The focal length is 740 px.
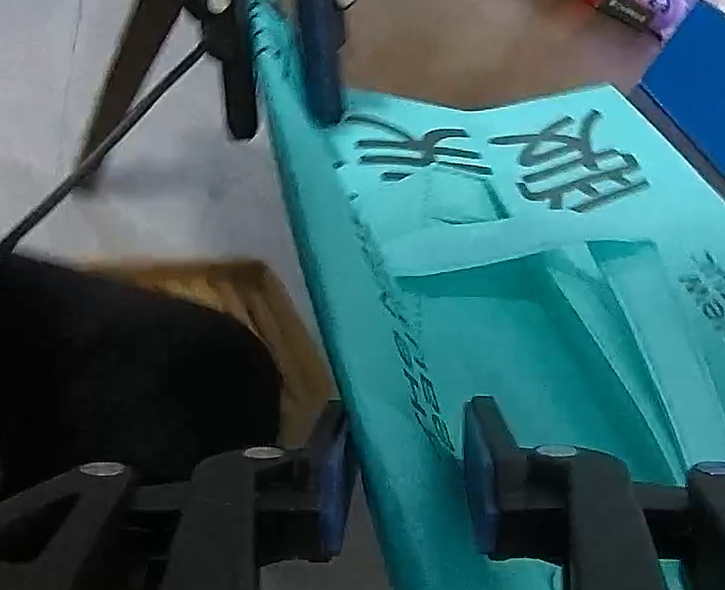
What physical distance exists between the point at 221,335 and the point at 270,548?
361 mm

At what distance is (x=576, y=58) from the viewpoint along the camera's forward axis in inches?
22.90

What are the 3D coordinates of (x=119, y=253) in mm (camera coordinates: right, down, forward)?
(-395, -63, 1157)

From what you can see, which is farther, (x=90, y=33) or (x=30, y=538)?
(x=90, y=33)

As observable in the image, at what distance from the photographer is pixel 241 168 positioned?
4.650 feet

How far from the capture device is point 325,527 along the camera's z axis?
98 millimetres

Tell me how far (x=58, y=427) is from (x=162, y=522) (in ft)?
0.953

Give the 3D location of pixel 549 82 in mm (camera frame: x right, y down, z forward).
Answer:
(131, -150, 497)

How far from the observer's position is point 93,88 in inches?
57.76

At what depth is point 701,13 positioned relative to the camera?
54.7 cm

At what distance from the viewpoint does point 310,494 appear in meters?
0.100

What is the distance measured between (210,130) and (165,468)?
1174 millimetres

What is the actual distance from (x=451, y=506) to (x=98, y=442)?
11.16 inches

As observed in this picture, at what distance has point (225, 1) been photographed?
0.265 meters

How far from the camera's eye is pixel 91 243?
1144 millimetres

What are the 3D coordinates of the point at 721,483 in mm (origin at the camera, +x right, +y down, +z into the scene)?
(46, 25, 85)

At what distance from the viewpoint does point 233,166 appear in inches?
55.63

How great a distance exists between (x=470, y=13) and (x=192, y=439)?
36.9 cm

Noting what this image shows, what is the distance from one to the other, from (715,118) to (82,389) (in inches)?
19.58

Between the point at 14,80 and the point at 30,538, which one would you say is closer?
the point at 30,538
